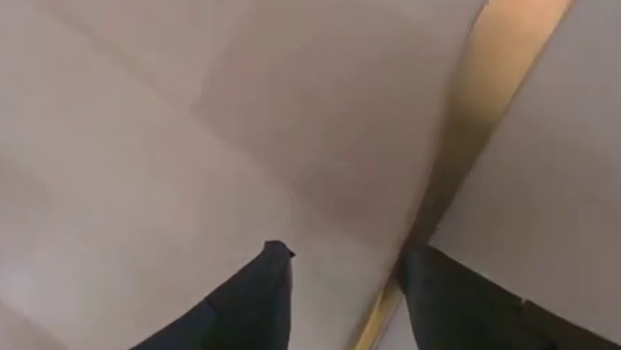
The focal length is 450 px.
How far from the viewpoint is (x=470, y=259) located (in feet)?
0.343

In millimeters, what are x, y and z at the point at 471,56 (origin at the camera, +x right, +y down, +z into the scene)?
(34, -25, 96)

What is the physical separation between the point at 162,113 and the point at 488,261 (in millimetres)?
86

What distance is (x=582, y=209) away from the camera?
0.096m

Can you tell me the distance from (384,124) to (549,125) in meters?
0.035

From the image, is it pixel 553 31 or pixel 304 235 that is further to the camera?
pixel 304 235

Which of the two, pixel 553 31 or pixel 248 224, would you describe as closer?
pixel 553 31

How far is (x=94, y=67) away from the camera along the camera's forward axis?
11.1 centimetres

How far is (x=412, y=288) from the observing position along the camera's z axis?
0.100 m

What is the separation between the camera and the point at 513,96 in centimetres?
9.6

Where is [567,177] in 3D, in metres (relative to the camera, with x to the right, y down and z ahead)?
(0.055, 0.000, 0.096)

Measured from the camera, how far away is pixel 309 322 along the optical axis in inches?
4.61

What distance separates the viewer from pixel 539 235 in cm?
9.9

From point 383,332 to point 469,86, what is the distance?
63 millimetres

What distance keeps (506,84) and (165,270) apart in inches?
3.81

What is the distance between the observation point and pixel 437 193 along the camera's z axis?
0.105m

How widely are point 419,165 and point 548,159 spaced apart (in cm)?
2.7

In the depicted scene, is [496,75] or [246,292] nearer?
[246,292]

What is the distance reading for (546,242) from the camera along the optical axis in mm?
99

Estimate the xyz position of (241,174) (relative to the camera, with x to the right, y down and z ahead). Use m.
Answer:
(-0.017, 0.000, 0.111)

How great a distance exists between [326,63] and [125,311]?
3.55 inches
